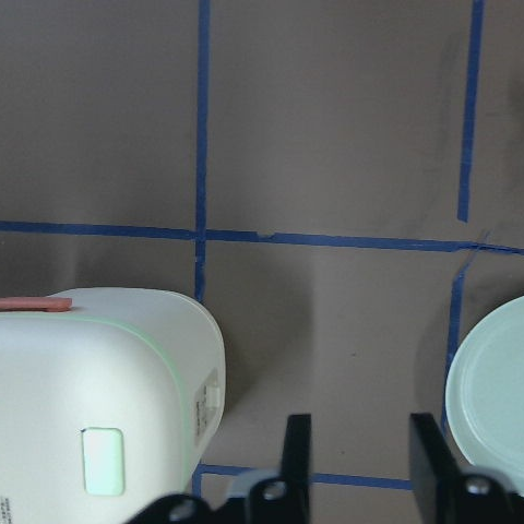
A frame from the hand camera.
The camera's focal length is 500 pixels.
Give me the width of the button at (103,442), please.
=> 23 mm
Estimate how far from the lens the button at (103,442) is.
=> 289 mm
